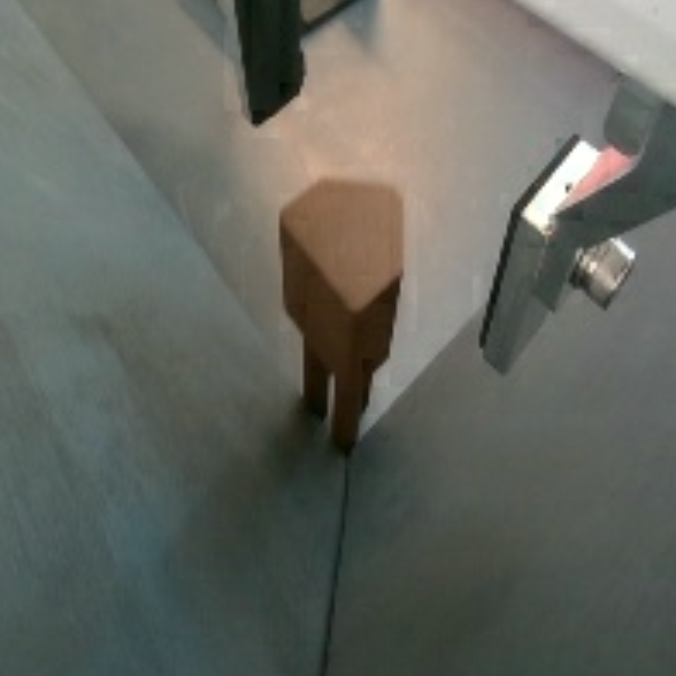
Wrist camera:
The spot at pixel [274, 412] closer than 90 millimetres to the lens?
no
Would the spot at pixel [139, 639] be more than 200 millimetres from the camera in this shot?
no
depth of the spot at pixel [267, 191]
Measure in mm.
approximately 318 millimetres
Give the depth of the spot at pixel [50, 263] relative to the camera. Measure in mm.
approximately 199 millimetres
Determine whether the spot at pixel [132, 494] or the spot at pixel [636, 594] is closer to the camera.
the spot at pixel [636, 594]
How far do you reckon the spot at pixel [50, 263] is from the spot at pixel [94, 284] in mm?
approximately 16 millimetres
